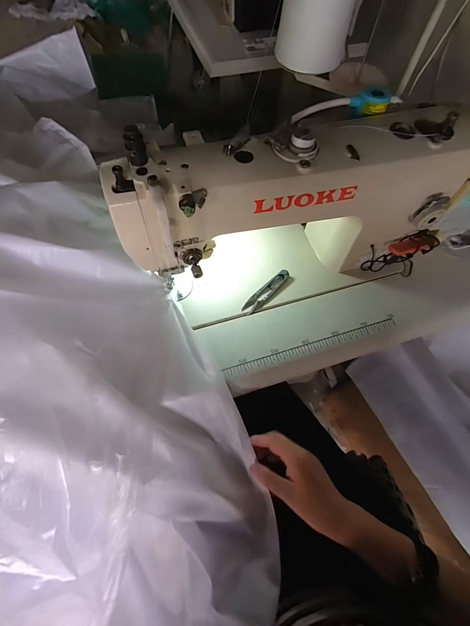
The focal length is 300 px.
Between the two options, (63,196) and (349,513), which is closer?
(349,513)

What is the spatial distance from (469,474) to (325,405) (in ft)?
1.94

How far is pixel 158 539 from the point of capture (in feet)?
1.63

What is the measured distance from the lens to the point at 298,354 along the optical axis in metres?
0.46

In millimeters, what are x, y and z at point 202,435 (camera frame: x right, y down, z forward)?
(-46, 171, 430)

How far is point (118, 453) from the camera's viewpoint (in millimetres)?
371

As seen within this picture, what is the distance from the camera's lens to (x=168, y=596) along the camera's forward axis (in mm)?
492

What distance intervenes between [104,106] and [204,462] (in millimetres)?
1715

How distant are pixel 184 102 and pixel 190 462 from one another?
2243mm

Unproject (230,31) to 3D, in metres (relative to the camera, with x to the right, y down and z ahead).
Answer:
(-0.013, -0.932, 0.950)

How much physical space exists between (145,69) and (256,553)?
9.645 feet

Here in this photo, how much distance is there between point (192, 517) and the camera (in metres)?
0.45

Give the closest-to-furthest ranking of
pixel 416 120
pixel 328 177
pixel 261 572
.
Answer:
pixel 328 177 < pixel 416 120 < pixel 261 572

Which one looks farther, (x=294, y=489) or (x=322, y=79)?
(x=322, y=79)

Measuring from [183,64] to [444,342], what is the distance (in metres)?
2.16

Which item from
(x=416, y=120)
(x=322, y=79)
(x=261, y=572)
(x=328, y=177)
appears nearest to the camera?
(x=328, y=177)

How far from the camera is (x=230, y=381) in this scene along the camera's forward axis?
439 mm

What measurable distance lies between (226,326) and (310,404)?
0.89 metres

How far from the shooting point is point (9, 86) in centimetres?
99.1

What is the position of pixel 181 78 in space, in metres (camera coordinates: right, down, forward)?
(-0.351, -1.535, 1.893)

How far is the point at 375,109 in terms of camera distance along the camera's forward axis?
0.37 meters

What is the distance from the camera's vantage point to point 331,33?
0.57m

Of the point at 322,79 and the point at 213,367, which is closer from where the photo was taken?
the point at 213,367
